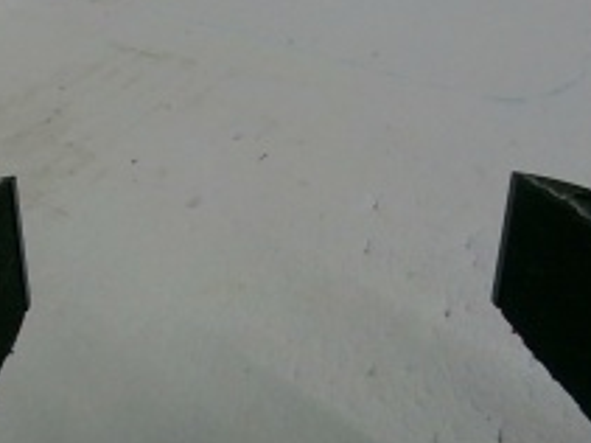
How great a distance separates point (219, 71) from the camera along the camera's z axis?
0.831 ft

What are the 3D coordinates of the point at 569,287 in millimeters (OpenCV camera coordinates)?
(37, 9, 91)

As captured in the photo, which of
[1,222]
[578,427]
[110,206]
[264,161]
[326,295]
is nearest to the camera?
[1,222]

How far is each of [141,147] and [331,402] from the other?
11.4 centimetres

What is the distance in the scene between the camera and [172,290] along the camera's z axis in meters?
0.17

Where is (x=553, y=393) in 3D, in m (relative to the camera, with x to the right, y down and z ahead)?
(0.056, 0.038, 0.149)

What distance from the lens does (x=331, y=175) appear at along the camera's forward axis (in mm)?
203

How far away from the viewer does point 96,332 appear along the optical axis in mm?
153

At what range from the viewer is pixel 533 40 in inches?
10.95

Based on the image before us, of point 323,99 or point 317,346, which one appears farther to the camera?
point 323,99

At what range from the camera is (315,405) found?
0.467 ft

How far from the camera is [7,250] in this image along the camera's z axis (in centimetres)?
8.8

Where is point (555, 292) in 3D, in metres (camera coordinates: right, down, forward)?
(0.036, 0.010, 0.094)

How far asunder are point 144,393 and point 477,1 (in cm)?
25.5

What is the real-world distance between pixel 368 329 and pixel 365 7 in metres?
0.20

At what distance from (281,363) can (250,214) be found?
54mm

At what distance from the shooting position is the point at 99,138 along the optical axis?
0.21 metres

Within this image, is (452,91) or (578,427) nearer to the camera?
(578,427)

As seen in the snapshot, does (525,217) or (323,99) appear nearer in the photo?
(525,217)

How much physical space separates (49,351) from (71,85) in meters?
0.13

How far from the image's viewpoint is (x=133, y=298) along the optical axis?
0.530ft

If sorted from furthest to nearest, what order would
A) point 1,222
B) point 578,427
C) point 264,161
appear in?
point 264,161
point 578,427
point 1,222

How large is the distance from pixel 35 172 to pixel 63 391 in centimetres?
8.9
